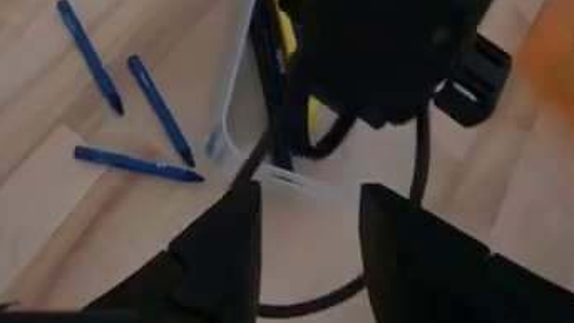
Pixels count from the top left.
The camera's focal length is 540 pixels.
Which is more close to camera, the spot at (409,256) or the spot at (92,240)?
=> The spot at (409,256).
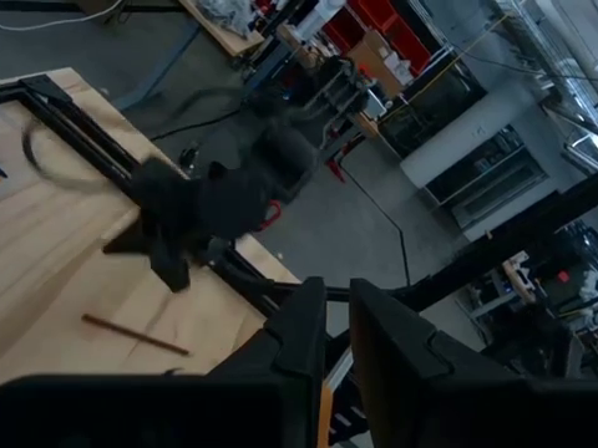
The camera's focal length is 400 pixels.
Which is more close to camera, the spot at (363,213) or the spot at (268,149)?
=> The spot at (268,149).
